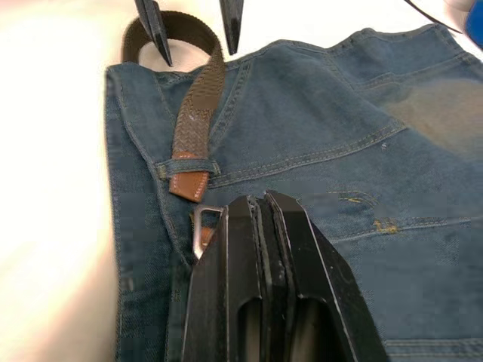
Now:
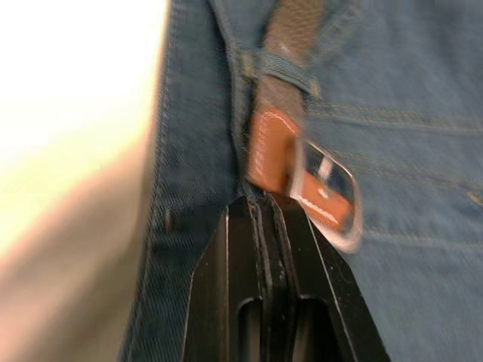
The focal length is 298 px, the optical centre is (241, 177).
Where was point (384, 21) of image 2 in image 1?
[257, 103]
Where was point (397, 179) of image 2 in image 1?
hidden
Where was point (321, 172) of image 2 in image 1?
hidden
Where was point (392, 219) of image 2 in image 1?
hidden
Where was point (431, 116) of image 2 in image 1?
[308, 154]
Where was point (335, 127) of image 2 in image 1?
[235, 188]
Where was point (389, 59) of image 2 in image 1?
[268, 127]
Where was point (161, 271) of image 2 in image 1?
[133, 315]
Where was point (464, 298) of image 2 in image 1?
[365, 273]
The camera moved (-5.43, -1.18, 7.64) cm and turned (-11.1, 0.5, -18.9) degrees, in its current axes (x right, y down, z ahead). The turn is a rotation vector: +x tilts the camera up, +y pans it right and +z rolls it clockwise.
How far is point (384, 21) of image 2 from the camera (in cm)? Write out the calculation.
Same point in image 1: (257, 103)
Lens distortion: small
Corrected for the turn = (257, 103) rotated by (11.1, -0.5, 18.9) degrees = (290, 49)
Disparity in x = 290 − 384 = -94 px
Pixels from centre = 290 − 241 = 49 px
Depth = (focal length × move right − pixels from centre × move ahead) ÷ disparity = (298 × (-5.43) − 49 × 7.64) ÷ (-94) = (-1618.14 − 374.36) ÷ (-94) = -1992.5 ÷ (-94) = 21.2 cm
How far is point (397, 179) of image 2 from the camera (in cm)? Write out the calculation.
Same point in image 1: hidden, so can't triangulate
Depth ≈ 16.8 cm
